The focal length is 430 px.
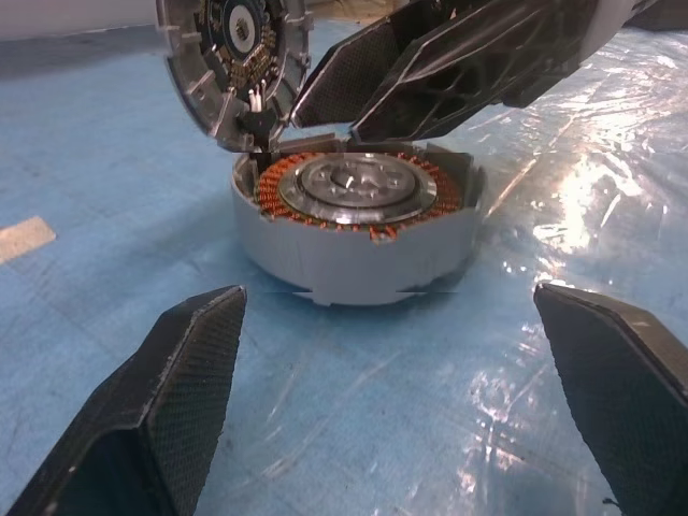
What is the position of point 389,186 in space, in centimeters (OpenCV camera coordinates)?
(1.4, -2.7, 14.7)

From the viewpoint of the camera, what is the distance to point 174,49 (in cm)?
11.7

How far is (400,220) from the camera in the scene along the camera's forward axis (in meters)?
0.133

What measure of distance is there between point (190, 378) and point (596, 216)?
203 millimetres

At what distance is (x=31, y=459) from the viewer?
0.335 ft

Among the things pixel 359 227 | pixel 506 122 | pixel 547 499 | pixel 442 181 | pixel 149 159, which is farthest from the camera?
pixel 506 122

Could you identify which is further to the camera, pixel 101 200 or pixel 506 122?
pixel 506 122

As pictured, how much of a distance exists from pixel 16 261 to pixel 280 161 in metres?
0.114

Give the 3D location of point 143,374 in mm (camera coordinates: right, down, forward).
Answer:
(-32, 17, 64)

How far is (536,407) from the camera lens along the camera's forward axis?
0.391 ft

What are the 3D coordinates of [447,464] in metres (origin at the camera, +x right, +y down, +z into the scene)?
(0.024, 0.050, 0.105)

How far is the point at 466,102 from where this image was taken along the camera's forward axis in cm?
12.8

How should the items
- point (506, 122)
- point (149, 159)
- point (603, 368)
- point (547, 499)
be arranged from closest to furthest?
1. point (603, 368)
2. point (547, 499)
3. point (149, 159)
4. point (506, 122)

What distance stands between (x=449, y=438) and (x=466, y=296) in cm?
5.9

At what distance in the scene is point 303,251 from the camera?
0.129 m

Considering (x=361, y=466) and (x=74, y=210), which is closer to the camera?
(x=361, y=466)

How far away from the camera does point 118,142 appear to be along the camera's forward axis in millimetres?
268

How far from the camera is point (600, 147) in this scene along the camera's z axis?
0.271 meters

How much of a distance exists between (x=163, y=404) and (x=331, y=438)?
0.193 ft

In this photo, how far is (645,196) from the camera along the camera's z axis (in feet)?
0.734

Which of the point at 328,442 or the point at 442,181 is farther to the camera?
the point at 442,181

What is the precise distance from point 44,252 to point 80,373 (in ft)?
0.253
